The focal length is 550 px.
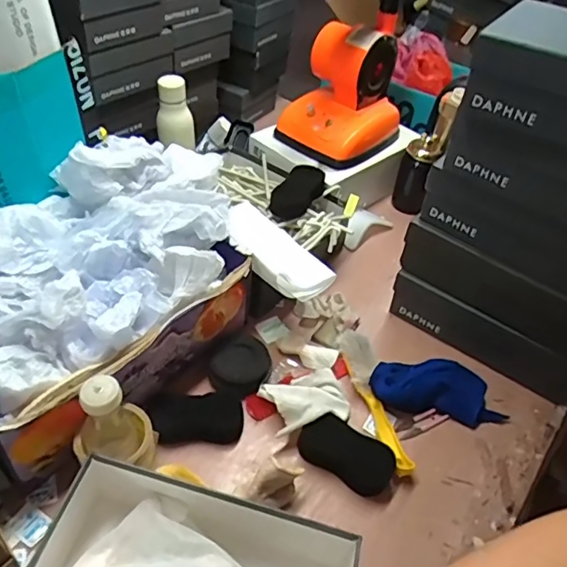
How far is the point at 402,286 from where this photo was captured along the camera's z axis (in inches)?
34.44

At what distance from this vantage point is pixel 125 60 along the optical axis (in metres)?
0.941

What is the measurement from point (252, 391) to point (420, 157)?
0.559m

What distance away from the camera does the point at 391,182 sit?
113.6 cm

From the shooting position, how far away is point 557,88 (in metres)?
0.575

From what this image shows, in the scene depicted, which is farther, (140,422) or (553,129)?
(140,422)

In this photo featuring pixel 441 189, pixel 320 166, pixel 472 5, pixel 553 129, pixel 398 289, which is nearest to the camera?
pixel 553 129

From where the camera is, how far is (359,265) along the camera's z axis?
1.009 meters

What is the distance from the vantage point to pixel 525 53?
57.1cm

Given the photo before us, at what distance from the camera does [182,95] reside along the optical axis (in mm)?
944

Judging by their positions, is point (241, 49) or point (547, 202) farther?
point (241, 49)

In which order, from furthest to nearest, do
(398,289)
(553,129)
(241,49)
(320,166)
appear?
(241,49), (320,166), (398,289), (553,129)

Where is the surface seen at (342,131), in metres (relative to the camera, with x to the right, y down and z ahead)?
(0.107, -0.278, 1.000)

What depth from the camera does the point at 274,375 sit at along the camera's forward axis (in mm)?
802

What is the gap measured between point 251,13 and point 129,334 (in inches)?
29.39

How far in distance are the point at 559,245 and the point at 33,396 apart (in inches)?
25.20

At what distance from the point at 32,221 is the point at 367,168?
612 millimetres

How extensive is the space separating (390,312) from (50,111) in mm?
596

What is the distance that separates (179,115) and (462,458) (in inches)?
28.30

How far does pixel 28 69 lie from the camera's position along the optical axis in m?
0.680

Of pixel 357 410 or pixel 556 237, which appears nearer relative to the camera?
pixel 556 237

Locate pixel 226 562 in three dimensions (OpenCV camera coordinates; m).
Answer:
(-0.057, 0.278, 0.544)

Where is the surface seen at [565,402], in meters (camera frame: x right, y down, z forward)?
(0.416, 0.175, 0.808)
